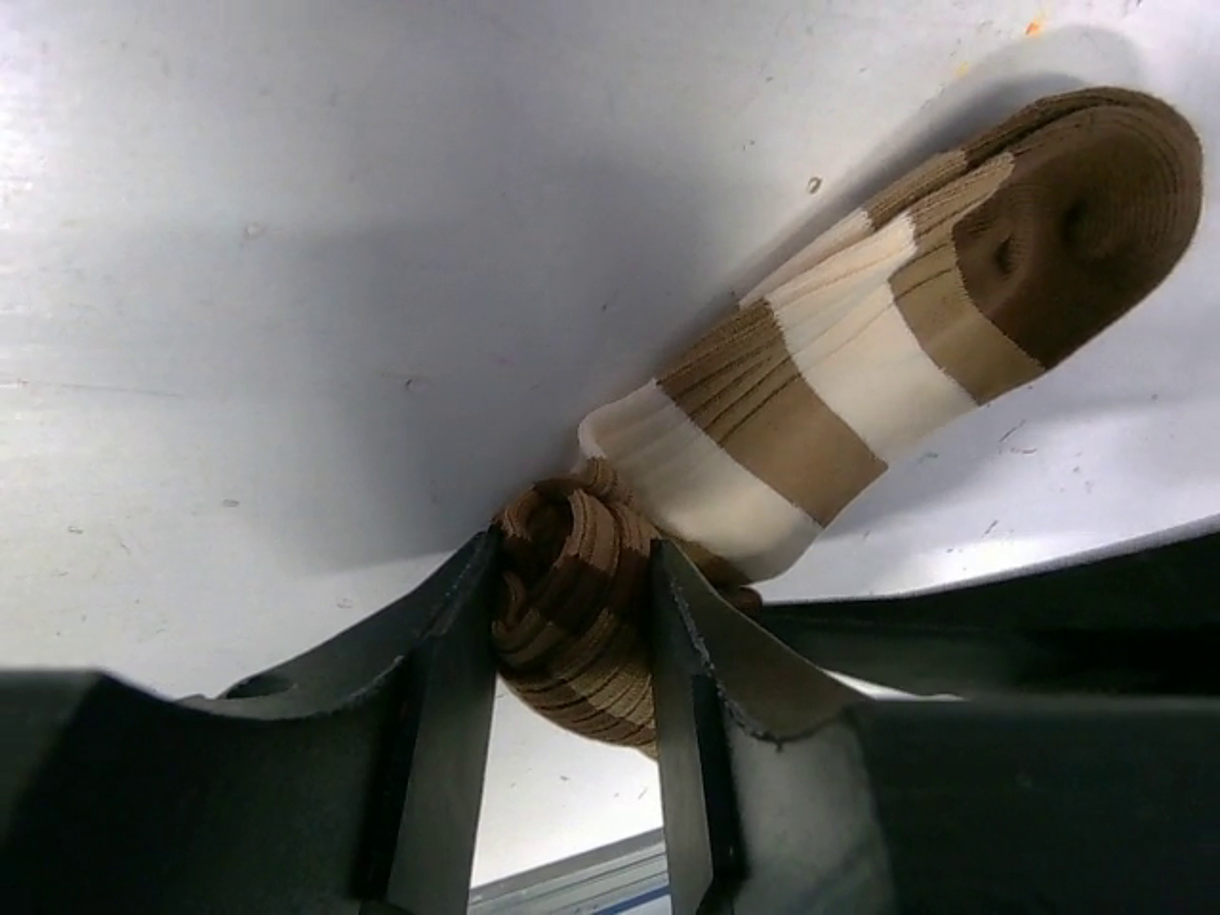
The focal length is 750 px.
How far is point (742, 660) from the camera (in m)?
0.09
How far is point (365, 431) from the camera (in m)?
0.12
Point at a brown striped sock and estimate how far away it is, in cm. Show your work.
Pixel: (1022, 239)
Endpoints: (509, 677), (1153, 99)
Size in pixels = sqrt((1153 - 509)**2 + (677 - 99)**2) = 865 px
Actual size ~ 15.2 cm
Distance = focal length * actual size / size in pixels = 750 * 15.2 / 865 = 13.2 cm
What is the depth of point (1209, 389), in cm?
24.6
